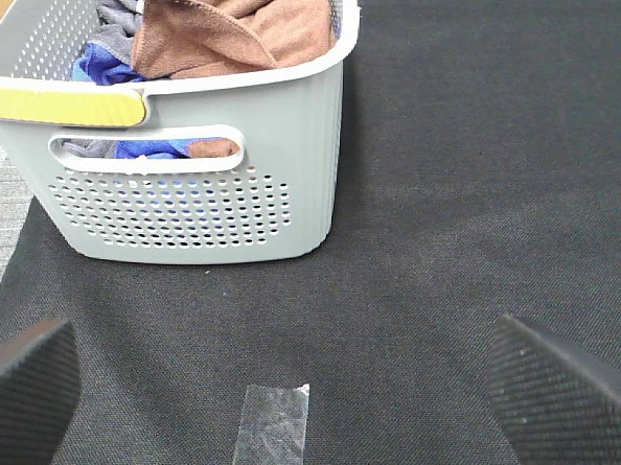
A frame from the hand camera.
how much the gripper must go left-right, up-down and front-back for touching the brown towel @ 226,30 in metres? It's 0.045 m left, 0.065 m up and 0.377 m forward.
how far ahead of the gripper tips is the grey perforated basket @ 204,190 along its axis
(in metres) Looks like 0.239 m.
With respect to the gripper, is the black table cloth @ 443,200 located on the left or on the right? Should be right.
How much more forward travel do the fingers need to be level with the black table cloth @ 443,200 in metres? Still 0.335 m.
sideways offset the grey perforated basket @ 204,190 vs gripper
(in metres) 0.052 m left or so.
